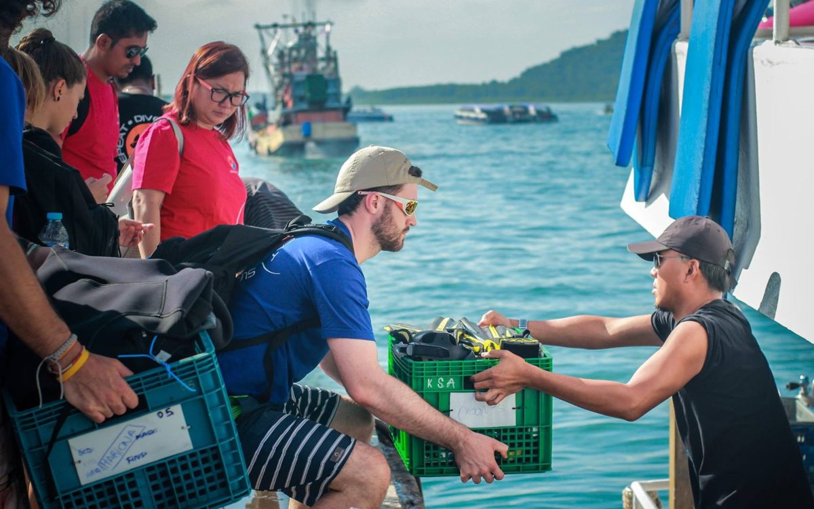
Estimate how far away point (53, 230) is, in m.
2.975
